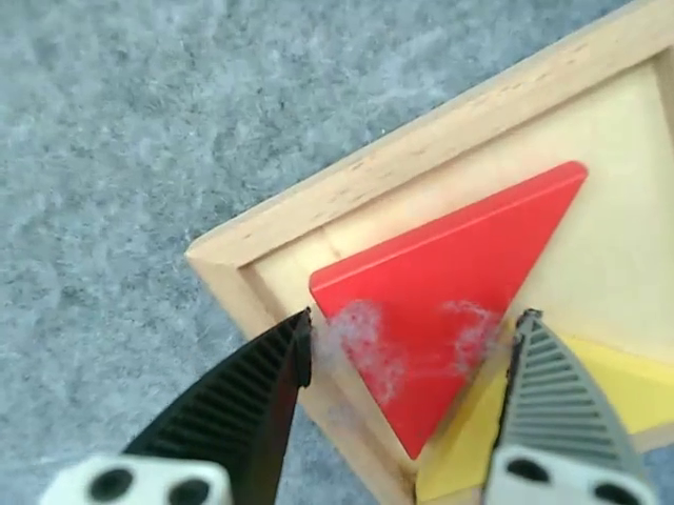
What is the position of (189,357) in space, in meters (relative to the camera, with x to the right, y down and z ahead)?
(-0.043, 0.031, 0.139)

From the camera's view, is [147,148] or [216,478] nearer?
[216,478]

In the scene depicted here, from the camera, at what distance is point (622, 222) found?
0.117 meters

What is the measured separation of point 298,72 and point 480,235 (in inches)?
2.15

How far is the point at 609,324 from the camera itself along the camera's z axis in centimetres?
13.0

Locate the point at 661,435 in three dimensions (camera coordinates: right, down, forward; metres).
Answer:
(0.096, 0.054, 0.140)

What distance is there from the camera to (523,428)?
0.083 metres

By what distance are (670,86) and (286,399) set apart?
10.8cm

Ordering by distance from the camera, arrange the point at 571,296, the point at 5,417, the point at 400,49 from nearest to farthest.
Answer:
1. the point at 400,49
2. the point at 571,296
3. the point at 5,417

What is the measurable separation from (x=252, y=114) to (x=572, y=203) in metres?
0.079

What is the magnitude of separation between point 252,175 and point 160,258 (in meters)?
0.034

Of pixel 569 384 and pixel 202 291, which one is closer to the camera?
pixel 569 384

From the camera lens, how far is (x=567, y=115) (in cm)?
10.6

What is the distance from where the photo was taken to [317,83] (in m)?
0.105

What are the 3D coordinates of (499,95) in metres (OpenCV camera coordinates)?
(0.033, -0.032, 0.098)

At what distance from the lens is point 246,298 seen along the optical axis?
4.80 inches

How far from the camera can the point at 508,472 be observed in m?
0.074

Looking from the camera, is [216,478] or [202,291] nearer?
[216,478]

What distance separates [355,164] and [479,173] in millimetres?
30

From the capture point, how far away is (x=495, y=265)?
11.2 cm

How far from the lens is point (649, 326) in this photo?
0.425ft

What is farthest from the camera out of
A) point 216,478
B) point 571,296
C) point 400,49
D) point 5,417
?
point 5,417

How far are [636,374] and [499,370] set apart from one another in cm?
4.0
